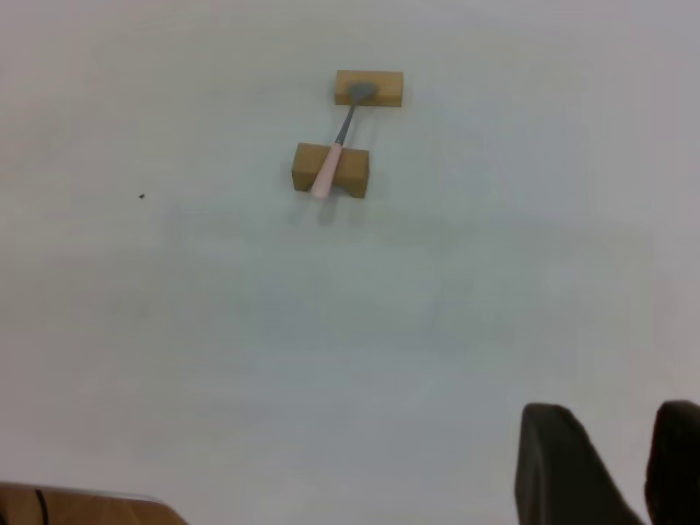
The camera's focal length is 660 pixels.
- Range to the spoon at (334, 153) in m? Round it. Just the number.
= 0.54
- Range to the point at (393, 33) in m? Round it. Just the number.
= 0.63
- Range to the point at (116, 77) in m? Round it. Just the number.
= 0.61
